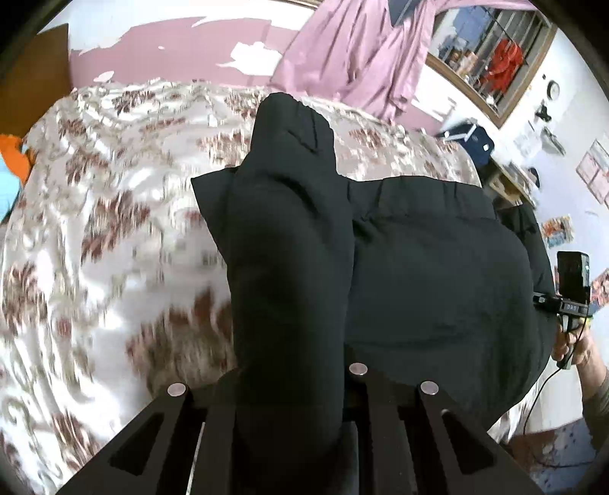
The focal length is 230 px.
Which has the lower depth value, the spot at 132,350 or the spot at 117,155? The spot at 132,350.
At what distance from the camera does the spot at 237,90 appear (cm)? 64.4 centimeters.
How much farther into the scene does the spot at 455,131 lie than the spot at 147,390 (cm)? 87.0 centimeters.
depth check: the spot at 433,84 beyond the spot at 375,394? Yes.
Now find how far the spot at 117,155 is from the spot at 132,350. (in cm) 44.2 centimeters.
